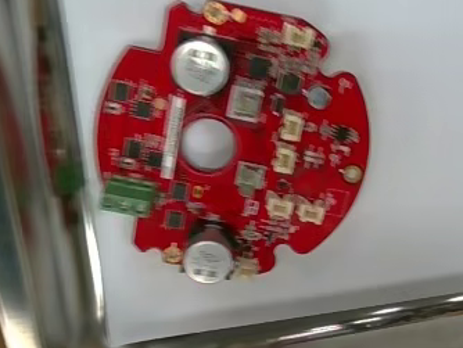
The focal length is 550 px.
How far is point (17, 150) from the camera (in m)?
0.153
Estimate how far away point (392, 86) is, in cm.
19.4
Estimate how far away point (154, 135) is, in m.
0.179
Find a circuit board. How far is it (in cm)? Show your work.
Position in the image: (232, 143)
Opposite edges: (201, 282), (259, 10)
Size in pixels = sqrt((259 - 201)^2 + (282 - 10)^2) = 278 px
True size: about 8.8 cm
Depth = focal length * true size / size in pixels = 550 * 8.8 / 278 = 17.4 cm
